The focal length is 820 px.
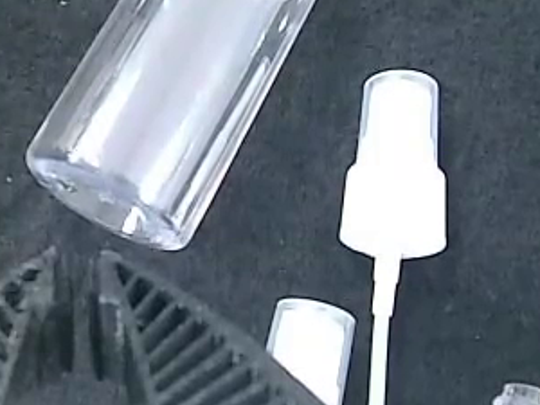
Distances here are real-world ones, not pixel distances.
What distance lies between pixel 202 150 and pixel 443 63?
0.074 metres

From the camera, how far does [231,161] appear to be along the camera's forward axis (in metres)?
0.209

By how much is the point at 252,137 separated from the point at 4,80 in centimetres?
6.9

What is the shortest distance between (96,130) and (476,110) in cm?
9.9

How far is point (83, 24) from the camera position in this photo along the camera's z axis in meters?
0.219

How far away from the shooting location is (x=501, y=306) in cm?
20.1

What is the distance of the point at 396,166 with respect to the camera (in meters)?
0.196

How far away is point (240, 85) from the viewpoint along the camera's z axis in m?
0.191

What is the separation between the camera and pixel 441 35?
22.4cm

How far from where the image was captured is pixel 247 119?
0.642 ft

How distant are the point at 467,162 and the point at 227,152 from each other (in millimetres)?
62

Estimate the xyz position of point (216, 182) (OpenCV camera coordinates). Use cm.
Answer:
(-1.2, -0.5, 19.0)

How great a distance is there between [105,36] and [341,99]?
6.3 centimetres

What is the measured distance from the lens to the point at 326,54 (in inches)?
8.66

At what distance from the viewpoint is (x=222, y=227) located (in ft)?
0.665

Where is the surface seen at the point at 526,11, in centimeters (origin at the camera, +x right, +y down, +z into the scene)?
(6.7, -5.0, 22.7)

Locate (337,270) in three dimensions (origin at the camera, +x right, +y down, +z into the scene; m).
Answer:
(0.016, 0.016, 0.201)

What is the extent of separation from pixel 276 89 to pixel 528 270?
2.93 inches
